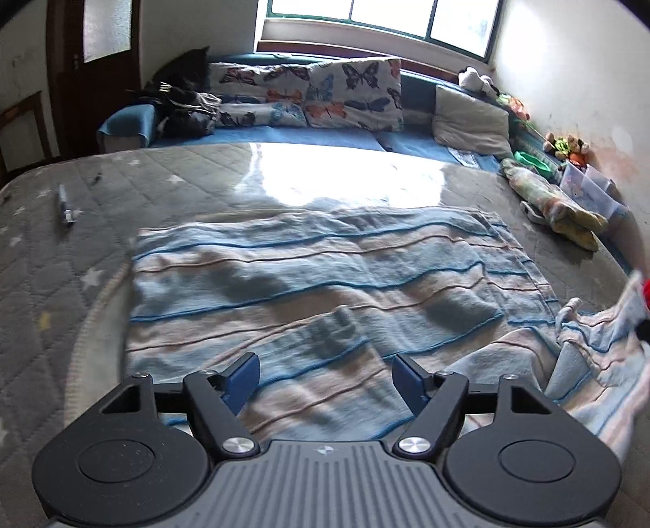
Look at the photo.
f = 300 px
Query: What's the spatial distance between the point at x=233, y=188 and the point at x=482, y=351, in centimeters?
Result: 29.8 cm
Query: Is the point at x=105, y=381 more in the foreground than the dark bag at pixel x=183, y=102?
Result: Yep
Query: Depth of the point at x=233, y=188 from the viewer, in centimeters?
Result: 31.9 cm
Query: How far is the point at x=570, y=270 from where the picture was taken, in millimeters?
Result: 313 mm
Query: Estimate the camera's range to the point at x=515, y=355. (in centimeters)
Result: 20.3 cm
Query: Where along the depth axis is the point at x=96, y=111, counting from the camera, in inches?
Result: 57.1 in
